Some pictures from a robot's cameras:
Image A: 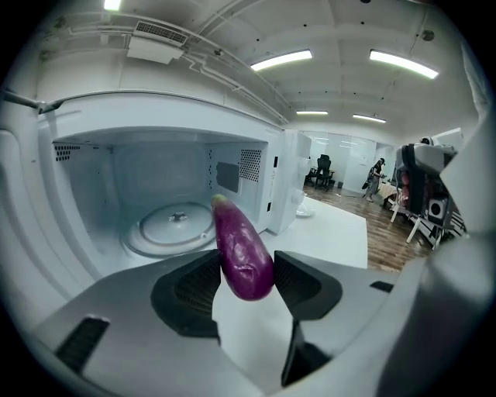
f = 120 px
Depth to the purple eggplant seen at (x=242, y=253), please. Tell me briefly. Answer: Maybe 3.3 inches.
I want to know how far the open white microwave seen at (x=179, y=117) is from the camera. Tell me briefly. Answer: About 3.6 inches.
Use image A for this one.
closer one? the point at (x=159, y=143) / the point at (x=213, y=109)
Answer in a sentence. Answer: The point at (x=213, y=109) is closest.
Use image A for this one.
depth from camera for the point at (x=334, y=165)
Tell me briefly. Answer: 168.9 inches or so.
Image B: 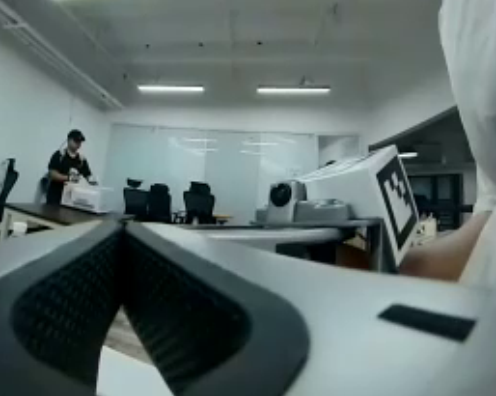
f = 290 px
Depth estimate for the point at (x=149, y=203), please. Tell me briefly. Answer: Approximately 198.4 inches.
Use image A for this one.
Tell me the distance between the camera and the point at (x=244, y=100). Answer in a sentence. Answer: The camera is 124.2 inches from the point at (x=244, y=100).
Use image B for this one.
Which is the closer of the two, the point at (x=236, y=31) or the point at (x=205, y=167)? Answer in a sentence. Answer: The nearer one is the point at (x=236, y=31).
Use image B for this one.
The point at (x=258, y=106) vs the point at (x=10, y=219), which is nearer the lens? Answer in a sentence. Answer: The point at (x=10, y=219) is in front.
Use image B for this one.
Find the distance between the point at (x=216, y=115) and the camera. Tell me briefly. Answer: About 225.7 inches from the camera.
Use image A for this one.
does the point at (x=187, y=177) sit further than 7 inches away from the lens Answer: yes
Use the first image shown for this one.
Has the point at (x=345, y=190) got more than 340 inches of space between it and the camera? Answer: no
